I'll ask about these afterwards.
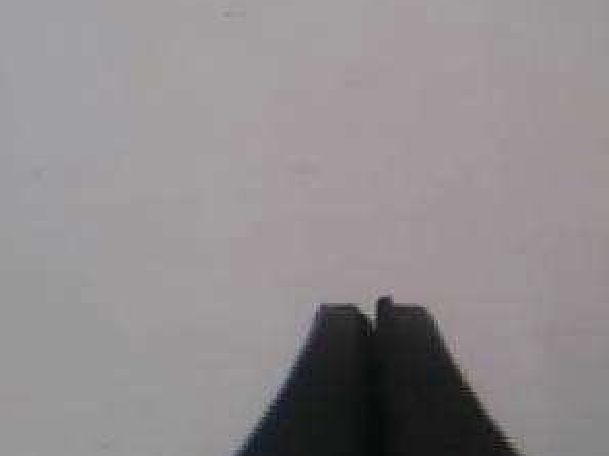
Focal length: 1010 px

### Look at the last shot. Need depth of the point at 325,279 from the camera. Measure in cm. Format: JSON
{"estimate_cm": 25.6}

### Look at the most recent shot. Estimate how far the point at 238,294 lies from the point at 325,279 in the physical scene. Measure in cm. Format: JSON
{"estimate_cm": 2.2}

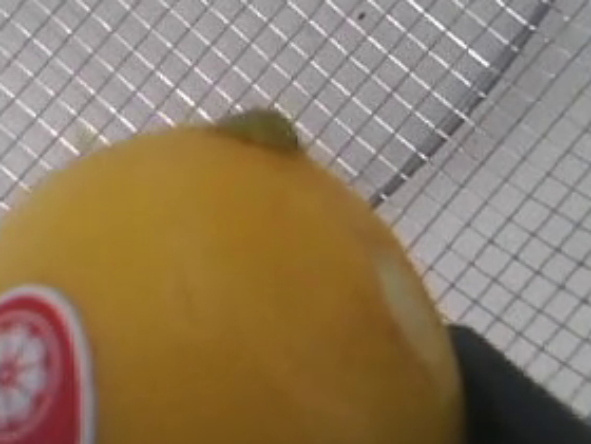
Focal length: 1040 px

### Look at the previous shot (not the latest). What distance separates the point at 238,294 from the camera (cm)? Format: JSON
{"estimate_cm": 25.6}

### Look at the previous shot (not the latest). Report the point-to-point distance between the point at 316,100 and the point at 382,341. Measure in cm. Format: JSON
{"estimate_cm": 19.2}

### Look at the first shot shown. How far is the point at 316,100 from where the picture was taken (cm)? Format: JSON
{"estimate_cm": 29.2}

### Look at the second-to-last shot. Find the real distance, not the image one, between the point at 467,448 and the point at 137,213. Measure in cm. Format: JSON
{"estimate_cm": 19.7}

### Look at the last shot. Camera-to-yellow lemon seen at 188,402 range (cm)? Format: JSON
{"estimate_cm": 8.5}

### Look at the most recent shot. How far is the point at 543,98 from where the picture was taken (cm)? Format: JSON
{"estimate_cm": 25.0}

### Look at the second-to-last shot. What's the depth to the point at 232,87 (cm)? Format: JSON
{"estimate_cm": 29.8}

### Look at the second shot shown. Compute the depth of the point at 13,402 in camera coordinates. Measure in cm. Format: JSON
{"estimate_cm": 8.5}

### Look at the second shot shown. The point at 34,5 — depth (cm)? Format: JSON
{"estimate_cm": 22.1}

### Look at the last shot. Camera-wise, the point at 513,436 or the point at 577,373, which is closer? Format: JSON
{"estimate": "point at 513,436"}

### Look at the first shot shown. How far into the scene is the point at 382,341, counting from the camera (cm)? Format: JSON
{"estimate_cm": 10.7}

